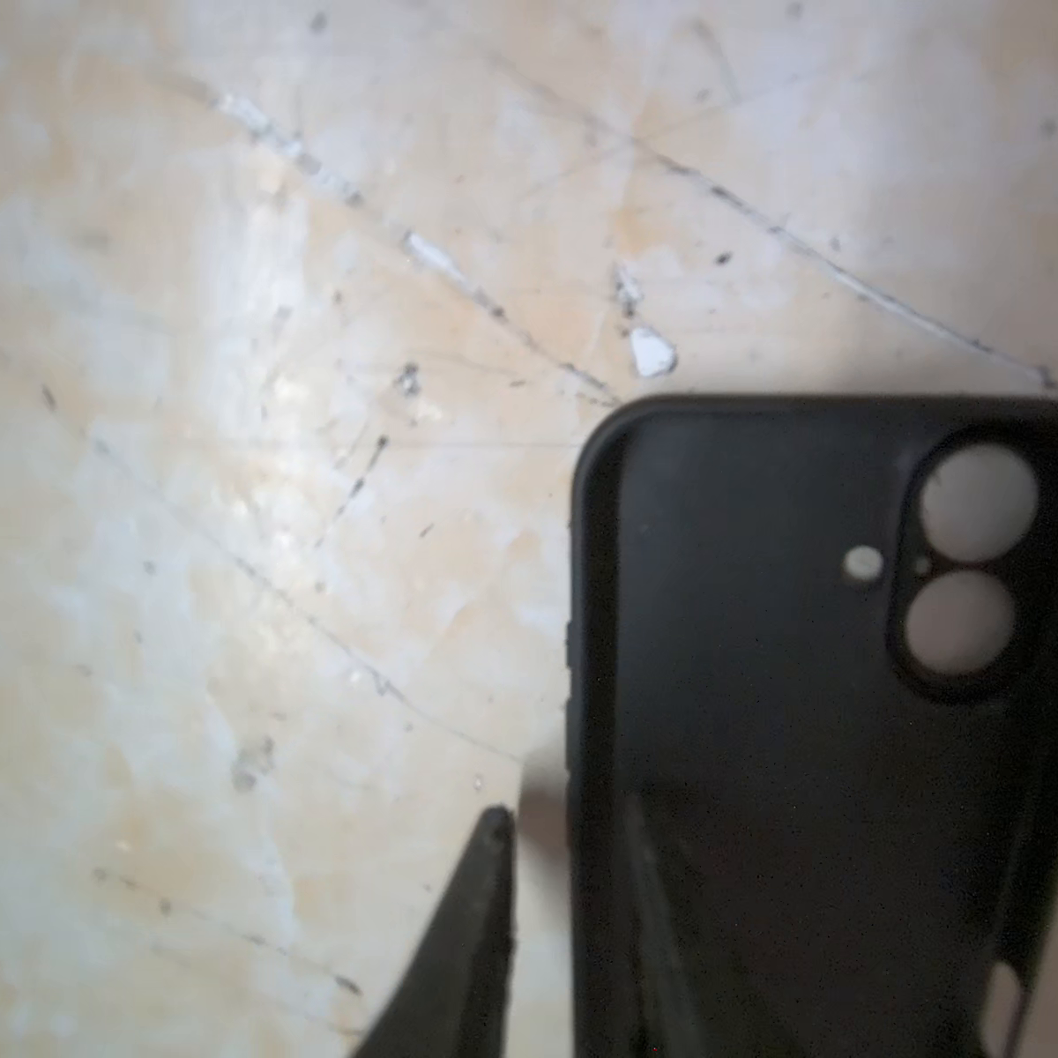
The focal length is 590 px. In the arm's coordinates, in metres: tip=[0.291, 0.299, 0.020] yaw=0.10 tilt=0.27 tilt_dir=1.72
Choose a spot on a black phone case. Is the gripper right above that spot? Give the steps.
Black phone case: at (867, 795)
Going straight down, the gripper lands at: (564, 828)
Offset right in the picture ≈ 0.049 m
Offset up in the picture ≈ 0.008 m
Picture right, in the arm's axes = (cos(yaw), sin(yaw)) = (cos(0.10), sin(0.10)) = (0.995, 0.100)
Picture up, in the arm's axes = (-sin(yaw), cos(yaw)) = (-0.100, 0.995)
Move = offset right × picture right + offset up × picture up = 0.049 × (0.995, 0.100) + 0.008 × (-0.100, 0.995) = (0.048, 0.013) m
New position = tip + move = (0.291, 0.299) + (0.048, 0.013) = (0.339, 0.312) m
Length of the move = √(0.048² + 0.013²) = 0.050 m
Lined up (within 0.02 m)? 0.050 ≥ 0.02, so no
